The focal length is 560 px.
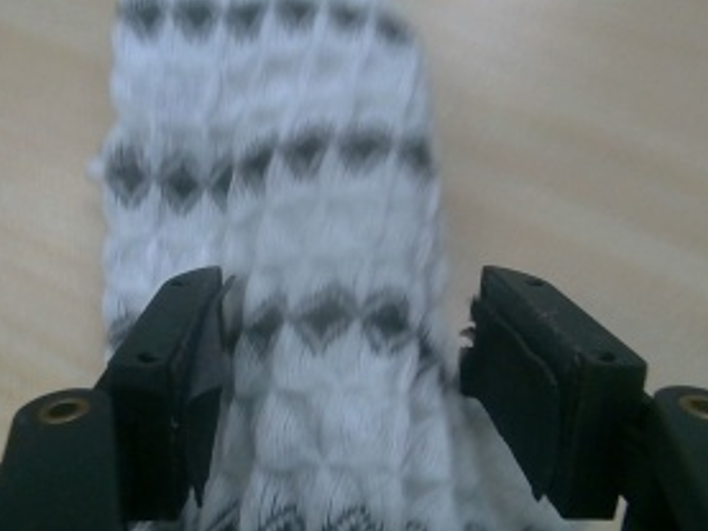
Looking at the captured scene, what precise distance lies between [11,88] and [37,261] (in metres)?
0.057

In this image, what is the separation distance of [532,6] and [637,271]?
0.086 meters

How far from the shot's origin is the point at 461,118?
153mm

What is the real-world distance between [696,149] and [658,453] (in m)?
0.115

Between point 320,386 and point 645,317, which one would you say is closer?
point 320,386

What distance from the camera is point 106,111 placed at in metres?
0.148

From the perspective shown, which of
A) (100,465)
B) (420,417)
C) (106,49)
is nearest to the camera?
(100,465)

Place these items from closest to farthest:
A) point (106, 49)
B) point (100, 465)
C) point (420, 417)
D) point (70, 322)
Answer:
point (100, 465)
point (420, 417)
point (70, 322)
point (106, 49)

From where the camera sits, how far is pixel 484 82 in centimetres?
15.8

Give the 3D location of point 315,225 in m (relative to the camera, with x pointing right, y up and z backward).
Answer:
(-0.007, 0.007, -0.093)

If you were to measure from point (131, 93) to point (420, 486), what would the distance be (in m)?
0.092

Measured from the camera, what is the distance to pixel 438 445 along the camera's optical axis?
0.273 ft

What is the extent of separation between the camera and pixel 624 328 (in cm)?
13.2

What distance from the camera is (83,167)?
141 mm

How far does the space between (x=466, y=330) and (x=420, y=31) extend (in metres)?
0.097

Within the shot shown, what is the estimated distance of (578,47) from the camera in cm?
16.5

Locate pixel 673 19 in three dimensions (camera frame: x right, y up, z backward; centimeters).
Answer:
(9.2, 7.1, -17.0)

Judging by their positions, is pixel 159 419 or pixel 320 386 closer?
pixel 159 419

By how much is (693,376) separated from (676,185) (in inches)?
1.93

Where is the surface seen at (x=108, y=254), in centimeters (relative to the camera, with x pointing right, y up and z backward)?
(-4.8, 0.2, -10.6)

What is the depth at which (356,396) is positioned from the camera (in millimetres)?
87

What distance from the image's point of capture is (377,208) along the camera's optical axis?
0.097 metres

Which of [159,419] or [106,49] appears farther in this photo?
[106,49]
